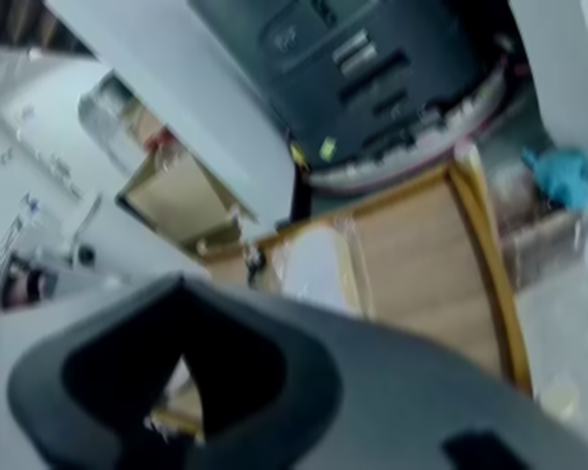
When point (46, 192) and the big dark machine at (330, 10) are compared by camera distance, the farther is point (46, 192).
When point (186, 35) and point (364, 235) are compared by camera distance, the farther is point (186, 35).
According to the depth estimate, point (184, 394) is 0.371 meters from the camera.
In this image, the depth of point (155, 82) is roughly 0.566 meters.
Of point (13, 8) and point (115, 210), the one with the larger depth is point (13, 8).
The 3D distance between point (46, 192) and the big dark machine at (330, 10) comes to 2.991 meters.
